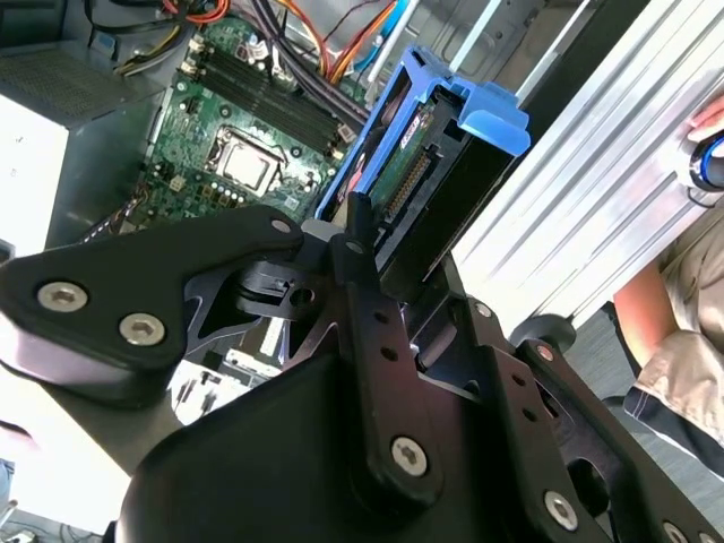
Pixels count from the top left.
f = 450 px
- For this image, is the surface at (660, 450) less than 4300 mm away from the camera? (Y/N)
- Y
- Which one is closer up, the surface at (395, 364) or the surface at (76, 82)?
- the surface at (395, 364)
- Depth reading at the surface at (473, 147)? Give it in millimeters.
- approximately 119 mm
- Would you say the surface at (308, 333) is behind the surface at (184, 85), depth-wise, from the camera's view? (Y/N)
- N
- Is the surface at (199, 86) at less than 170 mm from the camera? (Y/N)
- N
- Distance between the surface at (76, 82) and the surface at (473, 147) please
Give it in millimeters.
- approximately 355 mm
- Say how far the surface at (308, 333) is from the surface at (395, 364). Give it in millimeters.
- approximately 37 mm
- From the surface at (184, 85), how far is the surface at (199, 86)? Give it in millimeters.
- approximately 13 mm
